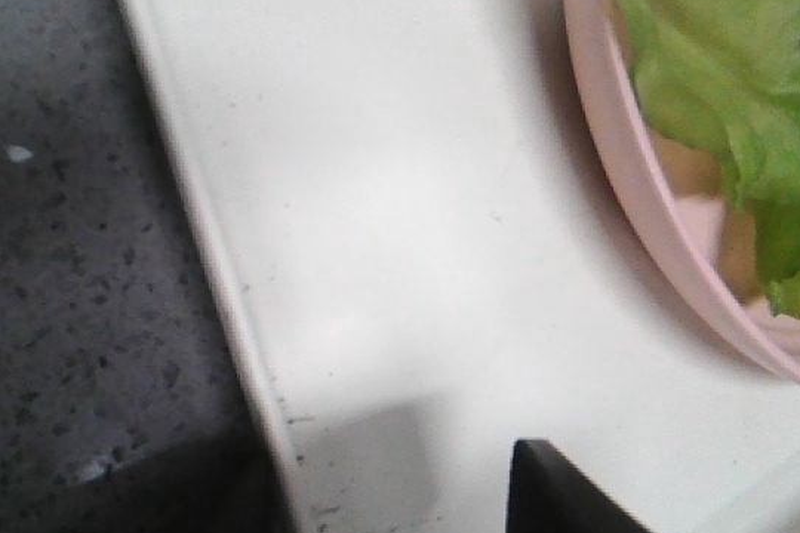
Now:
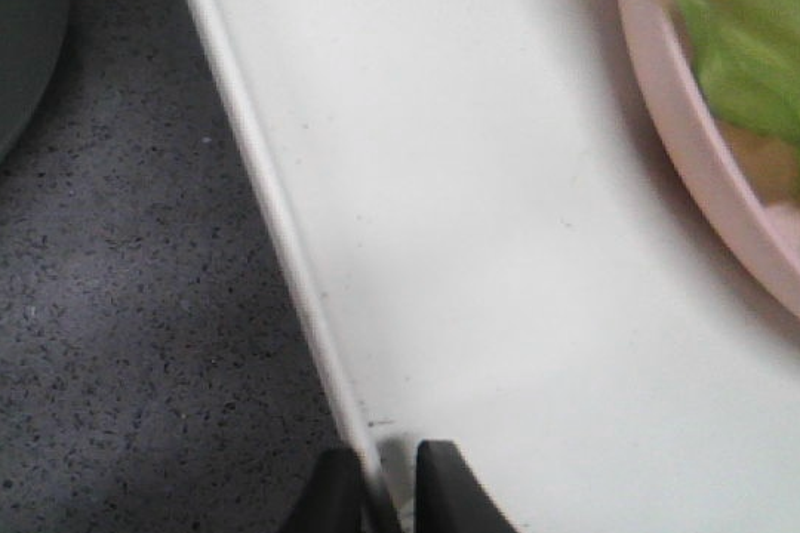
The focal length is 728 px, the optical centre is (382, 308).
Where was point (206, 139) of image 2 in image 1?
[20, 154]
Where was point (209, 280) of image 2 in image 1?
out of view
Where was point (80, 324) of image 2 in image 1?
out of view
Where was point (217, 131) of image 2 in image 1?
[50, 138]
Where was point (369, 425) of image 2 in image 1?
moved
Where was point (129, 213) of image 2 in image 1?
out of view
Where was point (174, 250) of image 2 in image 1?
out of view
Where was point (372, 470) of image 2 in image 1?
on the gripper
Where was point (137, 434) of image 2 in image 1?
out of view
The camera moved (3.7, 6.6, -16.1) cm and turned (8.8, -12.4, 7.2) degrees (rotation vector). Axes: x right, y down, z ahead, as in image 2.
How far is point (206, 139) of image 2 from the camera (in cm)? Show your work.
Match in image 1: (20, 154)
Lens distortion: small
Corrected for the turn = (20, 154) rotated by (-8.8, 12.4, -7.2) degrees = (196, 308)
Disparity in y = 308 - 139 = 169 px
Pixels from centre = 308 - 308 = 0 px
Depth = (focal length · move down - pixels from centre · move ahead) / disparity = (728 · 6.6 - 0 · (-16.1)) / 169 = (4804.8 - 0) / 169 = 4804.8 / 169 = 28.4 cm
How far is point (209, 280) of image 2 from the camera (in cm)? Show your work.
Match in image 1: out of view, so can't triangulate
Depth ≈ 27.0 cm
